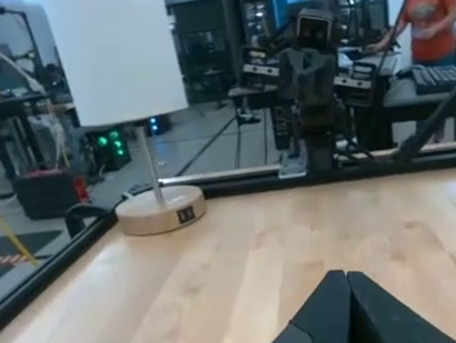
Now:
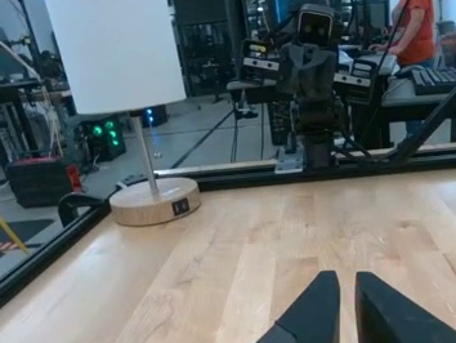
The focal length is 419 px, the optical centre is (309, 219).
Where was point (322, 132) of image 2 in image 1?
[324, 135]
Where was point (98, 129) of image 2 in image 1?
[103, 140]
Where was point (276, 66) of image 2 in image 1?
[276, 71]
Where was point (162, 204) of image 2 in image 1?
[168, 212]
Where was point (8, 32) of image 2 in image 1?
[12, 48]
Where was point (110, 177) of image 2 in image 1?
[116, 187]
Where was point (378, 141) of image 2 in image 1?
[380, 142]
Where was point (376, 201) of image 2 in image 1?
[381, 203]
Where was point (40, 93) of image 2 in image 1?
[45, 106]
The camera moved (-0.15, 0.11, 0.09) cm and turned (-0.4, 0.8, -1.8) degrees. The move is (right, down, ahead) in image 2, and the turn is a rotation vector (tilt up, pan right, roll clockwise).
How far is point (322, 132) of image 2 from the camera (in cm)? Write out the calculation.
Same point in image 1: (324, 135)
Lens distortion: small
With the camera's turn undone = (324, 135) rotated by (0.4, -0.8, 1.8) degrees = (321, 132)
Parallax in x = 321 - 322 = -1 px, too small to triangulate
Estimated depth ~ 73.6 cm
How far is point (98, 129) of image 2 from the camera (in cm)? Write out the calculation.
Same point in image 1: (103, 140)
Lens distortion: small
With the camera's turn undone = (103, 140) rotated by (0.4, -0.8, 1.8) degrees = (98, 130)
Parallax in y = 130 - 129 = 1 px, too small to triangulate
Estimated depth ~ 416.7 cm
